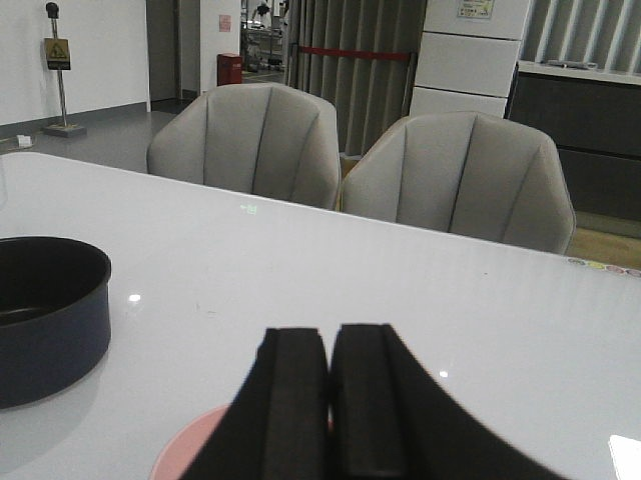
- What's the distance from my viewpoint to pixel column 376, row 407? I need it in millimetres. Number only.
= 91
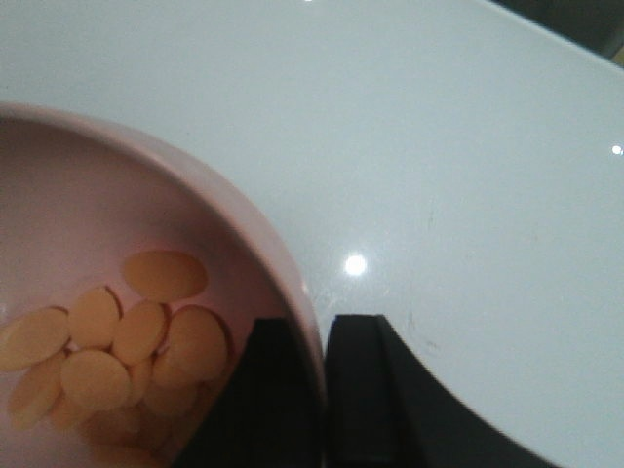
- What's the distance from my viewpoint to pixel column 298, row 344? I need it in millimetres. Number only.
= 104
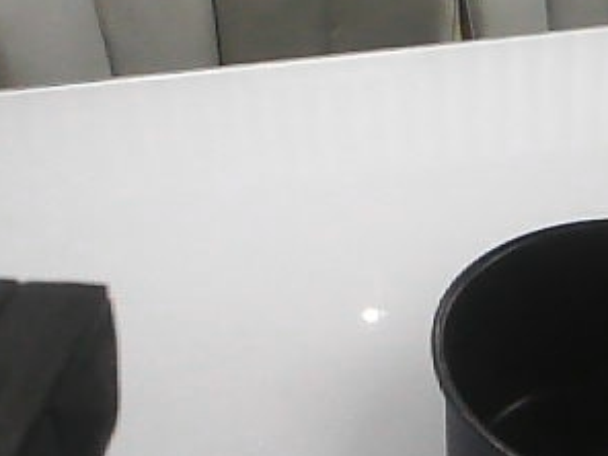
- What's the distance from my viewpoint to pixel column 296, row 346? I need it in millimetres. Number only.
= 519
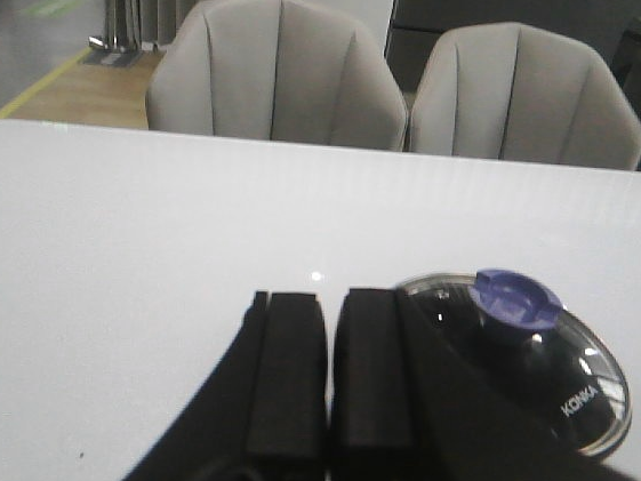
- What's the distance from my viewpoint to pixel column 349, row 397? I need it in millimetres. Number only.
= 87
